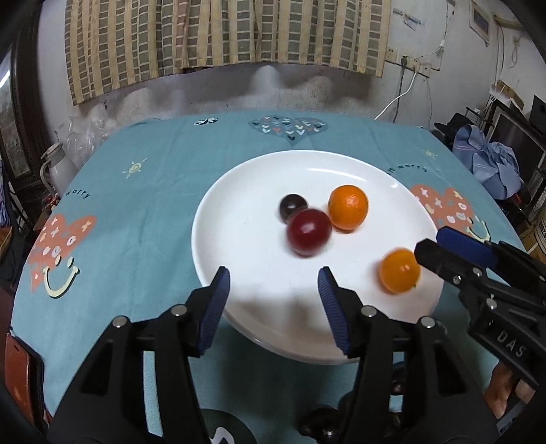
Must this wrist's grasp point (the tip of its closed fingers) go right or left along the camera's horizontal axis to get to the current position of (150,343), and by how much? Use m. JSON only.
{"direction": "left", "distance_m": 0.045}

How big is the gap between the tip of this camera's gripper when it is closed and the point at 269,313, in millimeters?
48

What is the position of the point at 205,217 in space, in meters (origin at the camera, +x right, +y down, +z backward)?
(-0.064, 0.000, -0.193)

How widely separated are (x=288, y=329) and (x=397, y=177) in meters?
0.284

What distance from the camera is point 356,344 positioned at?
6.2cm

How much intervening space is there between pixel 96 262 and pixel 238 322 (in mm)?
182

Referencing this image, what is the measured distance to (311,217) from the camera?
0.562 feet

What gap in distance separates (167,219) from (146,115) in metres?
0.901

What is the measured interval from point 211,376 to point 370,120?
588mm

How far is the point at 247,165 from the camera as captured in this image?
0.250 m

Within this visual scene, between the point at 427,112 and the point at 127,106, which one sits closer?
the point at 127,106

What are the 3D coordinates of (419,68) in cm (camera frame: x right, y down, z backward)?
(77.3, -78.2, -68.5)

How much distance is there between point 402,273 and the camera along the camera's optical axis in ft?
0.473

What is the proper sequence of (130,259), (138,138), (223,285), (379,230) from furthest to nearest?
(138,138) > (379,230) > (130,259) > (223,285)

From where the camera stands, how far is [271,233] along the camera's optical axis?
0.702 ft

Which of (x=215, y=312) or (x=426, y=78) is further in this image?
(x=426, y=78)

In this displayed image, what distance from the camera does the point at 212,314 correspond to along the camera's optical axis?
3.11 inches

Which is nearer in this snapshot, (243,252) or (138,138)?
(243,252)

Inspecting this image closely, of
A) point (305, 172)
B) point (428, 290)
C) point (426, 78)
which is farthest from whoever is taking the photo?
point (426, 78)

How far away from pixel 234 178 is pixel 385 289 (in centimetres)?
19.9

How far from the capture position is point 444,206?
25.2cm

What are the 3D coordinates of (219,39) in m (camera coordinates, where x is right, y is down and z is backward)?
(-0.177, -0.588, -0.495)

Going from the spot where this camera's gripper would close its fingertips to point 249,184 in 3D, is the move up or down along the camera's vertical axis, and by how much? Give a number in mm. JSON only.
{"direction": "up", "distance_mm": 74}

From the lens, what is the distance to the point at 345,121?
0.439m

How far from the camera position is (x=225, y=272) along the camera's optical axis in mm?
111

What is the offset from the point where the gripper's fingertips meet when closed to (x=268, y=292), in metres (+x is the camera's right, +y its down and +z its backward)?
(-0.004, 0.029, -0.039)
